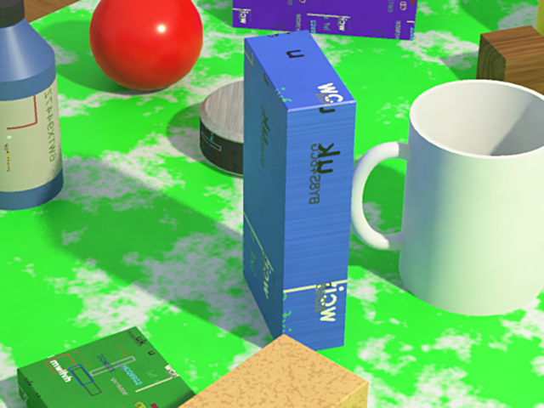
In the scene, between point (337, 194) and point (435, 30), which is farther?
point (435, 30)

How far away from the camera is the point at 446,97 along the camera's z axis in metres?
0.973

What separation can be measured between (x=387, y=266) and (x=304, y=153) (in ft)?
0.571

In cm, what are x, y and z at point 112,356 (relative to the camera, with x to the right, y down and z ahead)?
(-8.9, 8.5, 89.3)

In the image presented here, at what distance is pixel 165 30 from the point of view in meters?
1.135

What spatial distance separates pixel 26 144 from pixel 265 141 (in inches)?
8.09

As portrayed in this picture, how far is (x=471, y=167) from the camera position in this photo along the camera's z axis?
90.6 centimetres

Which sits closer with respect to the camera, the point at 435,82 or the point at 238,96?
the point at 238,96

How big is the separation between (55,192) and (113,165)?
53mm

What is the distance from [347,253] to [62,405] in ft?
0.588

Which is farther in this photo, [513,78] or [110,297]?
[513,78]

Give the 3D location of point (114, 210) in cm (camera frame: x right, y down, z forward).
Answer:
(-10.4, 0.4, 105.1)

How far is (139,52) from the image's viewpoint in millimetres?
1134

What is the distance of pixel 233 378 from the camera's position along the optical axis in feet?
2.640

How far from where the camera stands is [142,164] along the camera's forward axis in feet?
3.602

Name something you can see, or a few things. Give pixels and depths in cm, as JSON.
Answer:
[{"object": "box", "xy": [297, 187], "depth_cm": 86.3}]

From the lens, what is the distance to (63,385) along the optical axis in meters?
0.872

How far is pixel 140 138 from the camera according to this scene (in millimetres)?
1127
